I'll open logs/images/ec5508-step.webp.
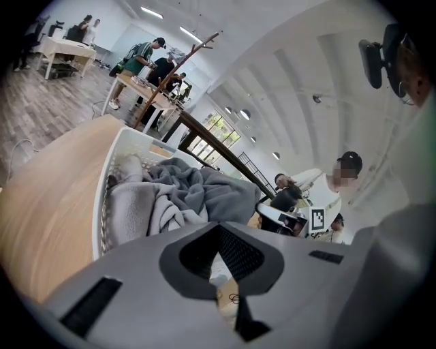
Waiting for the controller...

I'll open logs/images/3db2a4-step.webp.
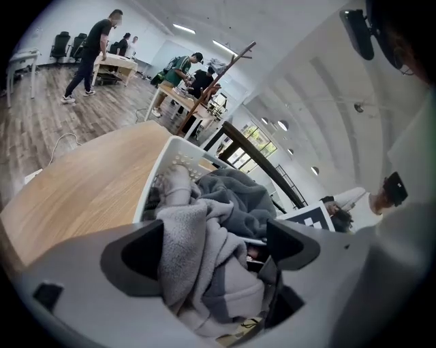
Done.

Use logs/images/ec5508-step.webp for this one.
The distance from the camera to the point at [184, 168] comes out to 308 mm.
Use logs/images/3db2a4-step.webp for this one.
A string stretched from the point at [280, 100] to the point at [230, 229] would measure 5778 mm.
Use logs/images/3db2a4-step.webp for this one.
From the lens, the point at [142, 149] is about 381 mm away.
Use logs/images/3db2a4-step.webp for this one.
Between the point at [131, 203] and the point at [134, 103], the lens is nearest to the point at [131, 203].
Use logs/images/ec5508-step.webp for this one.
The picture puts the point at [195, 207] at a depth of 205 mm.
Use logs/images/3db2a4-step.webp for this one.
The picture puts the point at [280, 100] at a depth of 3760 mm.
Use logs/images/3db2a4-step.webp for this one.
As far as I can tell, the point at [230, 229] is 154 mm from the camera.
